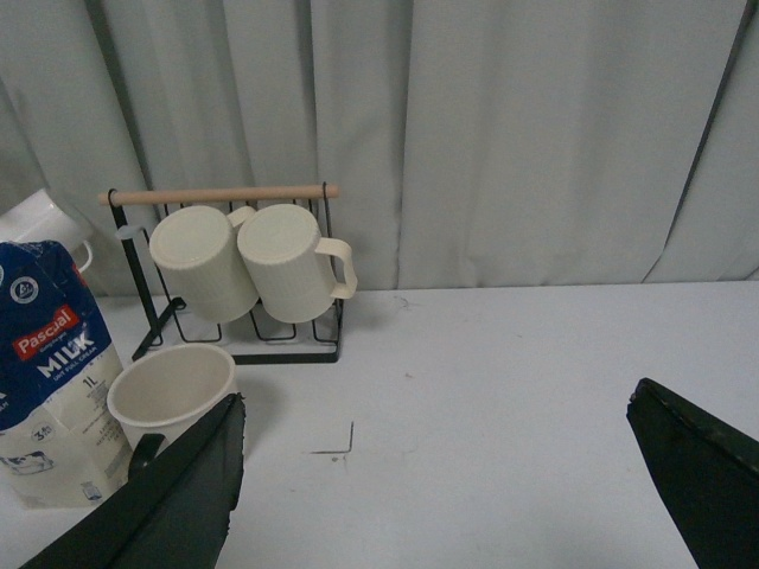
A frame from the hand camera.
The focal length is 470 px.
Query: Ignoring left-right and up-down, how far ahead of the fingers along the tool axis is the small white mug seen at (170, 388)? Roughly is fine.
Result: 24 cm.
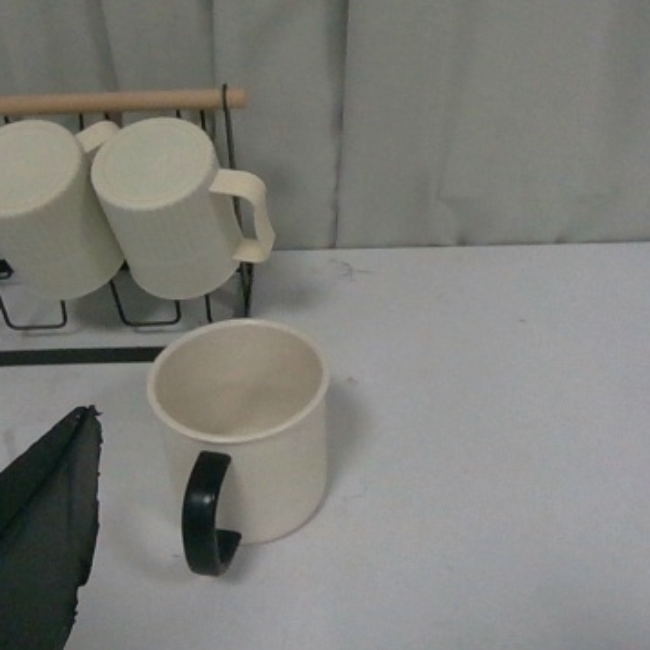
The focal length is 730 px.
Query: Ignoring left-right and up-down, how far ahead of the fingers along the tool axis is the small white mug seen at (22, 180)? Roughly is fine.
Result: 31 cm.
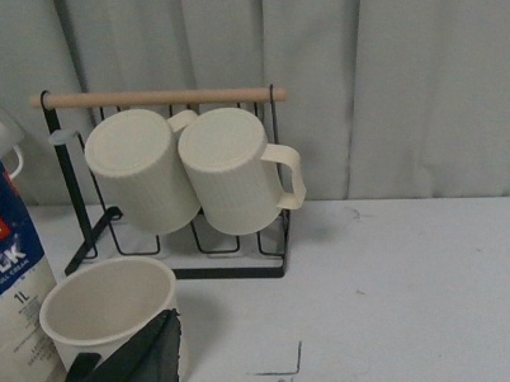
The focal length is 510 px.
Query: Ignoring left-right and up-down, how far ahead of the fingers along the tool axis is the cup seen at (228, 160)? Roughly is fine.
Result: 30 cm.
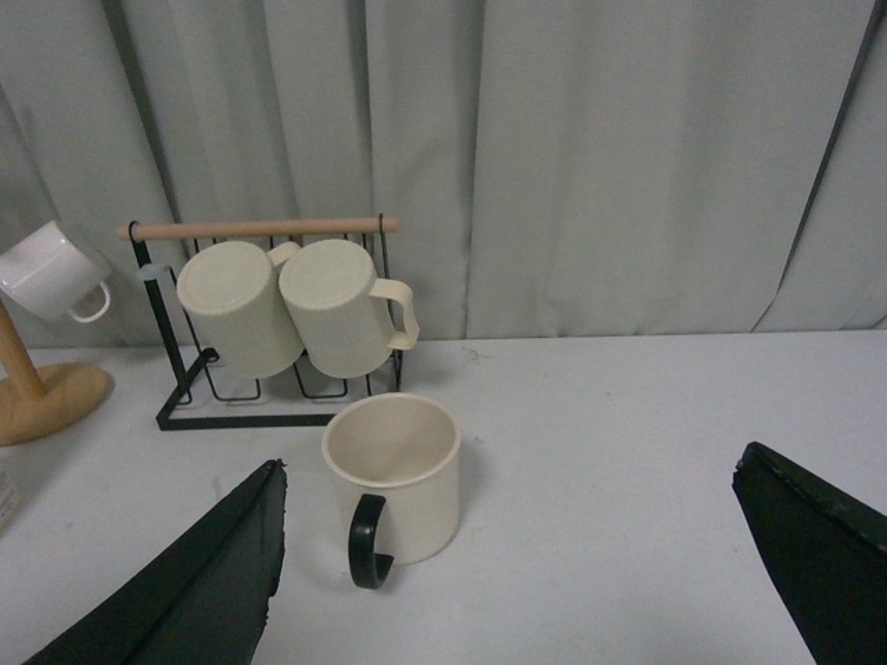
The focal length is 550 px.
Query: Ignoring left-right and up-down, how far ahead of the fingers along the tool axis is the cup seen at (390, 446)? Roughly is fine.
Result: 26 cm.
